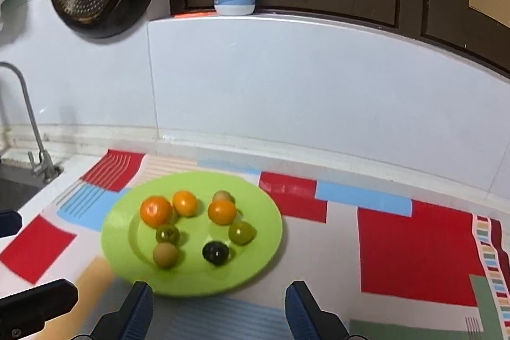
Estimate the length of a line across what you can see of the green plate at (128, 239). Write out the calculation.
True size ≈ 21.5 cm
Opposite edges: (101, 233), (281, 233)
Apparent size = 281 - 101 = 180 px
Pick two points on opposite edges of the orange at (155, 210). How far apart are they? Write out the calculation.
True size ≈ 4.0 cm
Opposite edges: (141, 218), (170, 203)
Apparent size = sqrt((170 - 141)^2 + (218 - 203)^2) = 33 px
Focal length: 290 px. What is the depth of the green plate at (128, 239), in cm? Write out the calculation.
Depth = focal length * true size / apparent size = 290 * 21.5 / 180 = 34.6 cm
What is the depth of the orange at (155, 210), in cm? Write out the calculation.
Depth = focal length * true size / apparent size = 290 * 4.0 / 33 = 35.2 cm
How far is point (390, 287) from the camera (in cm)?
27.3
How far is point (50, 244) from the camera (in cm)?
33.5
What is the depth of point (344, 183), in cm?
39.9
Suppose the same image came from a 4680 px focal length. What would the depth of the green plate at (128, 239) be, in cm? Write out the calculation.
Depth = focal length * true size / apparent size = 4680 * 21.5 / 180 = 559.0 cm
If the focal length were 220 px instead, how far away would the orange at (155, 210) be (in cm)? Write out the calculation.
Depth = focal length * true size / apparent size = 220 * 4.0 / 33 = 26.7 cm
